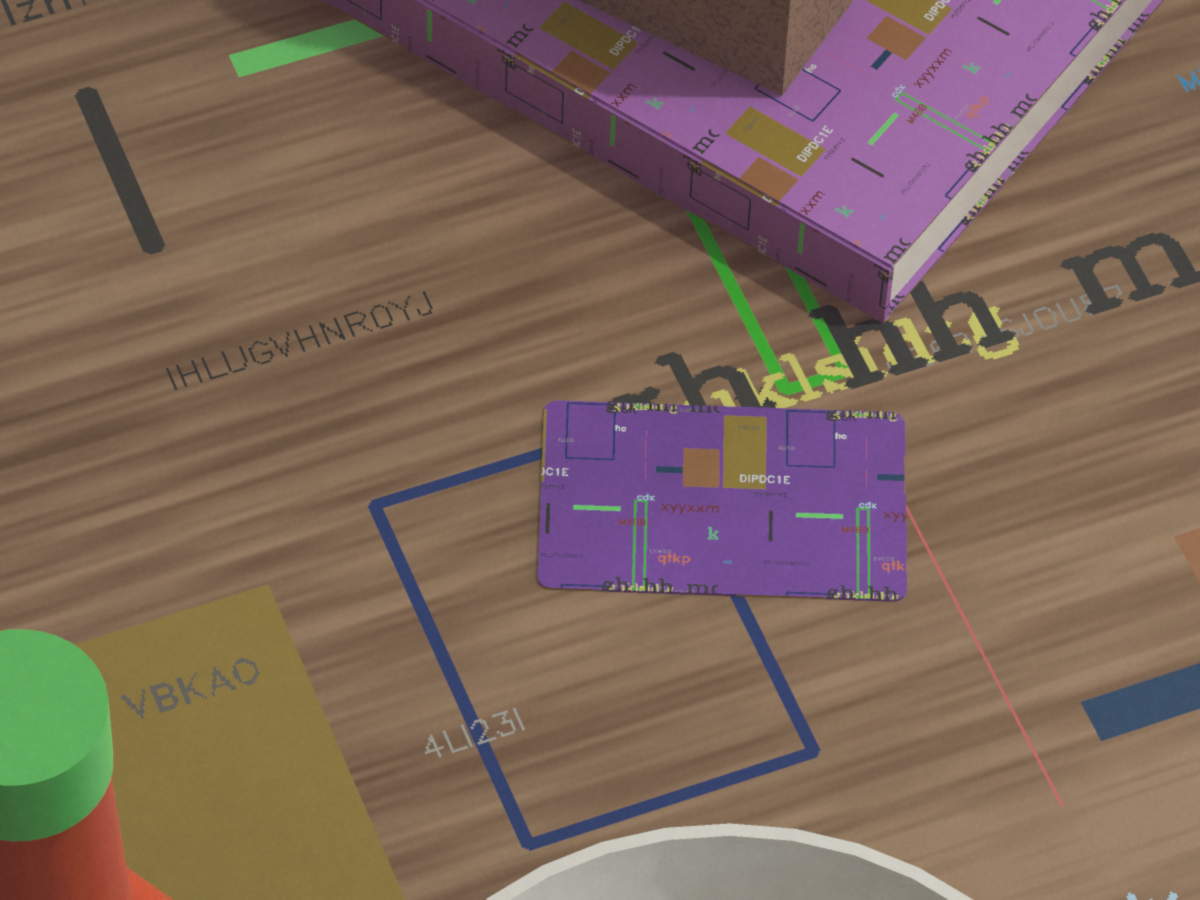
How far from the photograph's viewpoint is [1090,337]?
1284 mm

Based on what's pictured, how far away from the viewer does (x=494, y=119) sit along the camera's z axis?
51.92 inches

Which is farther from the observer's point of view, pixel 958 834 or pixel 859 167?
pixel 859 167

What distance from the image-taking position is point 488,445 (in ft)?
4.136

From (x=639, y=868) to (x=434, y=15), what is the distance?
27.6 cm

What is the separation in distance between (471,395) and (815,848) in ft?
0.633

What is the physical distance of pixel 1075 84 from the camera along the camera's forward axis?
52.21 inches

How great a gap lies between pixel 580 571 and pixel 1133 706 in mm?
132

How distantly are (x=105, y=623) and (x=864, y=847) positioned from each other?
20.6 cm

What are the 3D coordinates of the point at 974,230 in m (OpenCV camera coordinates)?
(0.092, -0.054, 1.302)

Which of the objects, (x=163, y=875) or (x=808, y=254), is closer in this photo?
(x=163, y=875)

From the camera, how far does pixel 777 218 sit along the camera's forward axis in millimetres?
1282

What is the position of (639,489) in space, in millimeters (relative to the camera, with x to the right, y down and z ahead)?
(9, 9, 1253)

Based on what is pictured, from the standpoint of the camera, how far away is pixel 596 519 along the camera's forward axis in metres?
1.248

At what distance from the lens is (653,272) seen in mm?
1292

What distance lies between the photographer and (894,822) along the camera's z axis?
1.203 meters
